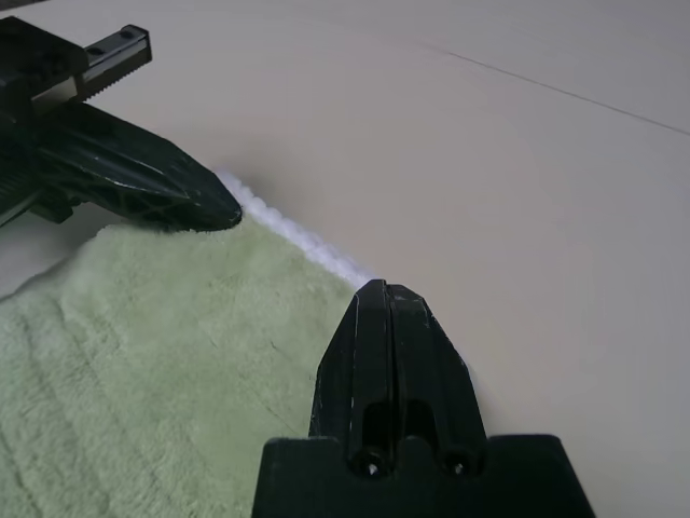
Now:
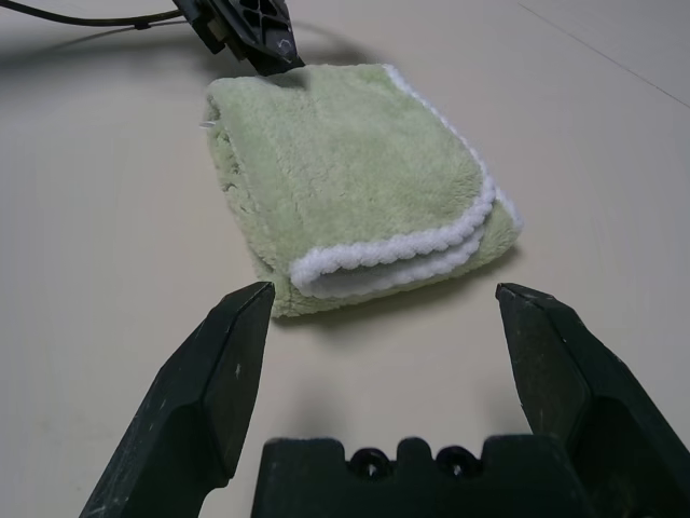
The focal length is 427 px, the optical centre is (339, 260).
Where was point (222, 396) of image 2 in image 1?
on the gripper
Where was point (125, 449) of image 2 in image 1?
on the gripper
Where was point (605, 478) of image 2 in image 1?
on the gripper
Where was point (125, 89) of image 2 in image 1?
out of view
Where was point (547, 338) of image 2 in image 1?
on the gripper
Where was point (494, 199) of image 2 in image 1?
moved
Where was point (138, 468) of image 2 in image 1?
on the gripper
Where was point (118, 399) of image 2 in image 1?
out of view
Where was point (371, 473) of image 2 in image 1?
on the gripper
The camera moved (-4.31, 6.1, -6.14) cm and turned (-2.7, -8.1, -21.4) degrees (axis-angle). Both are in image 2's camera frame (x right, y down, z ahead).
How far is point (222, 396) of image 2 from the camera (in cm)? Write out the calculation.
Match in image 1: it moves with the camera, so can't triangulate
Depth: about 8.3 cm
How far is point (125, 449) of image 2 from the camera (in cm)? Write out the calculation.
Match in image 1: it moves with the camera, so can't triangulate
Depth: about 6.8 cm
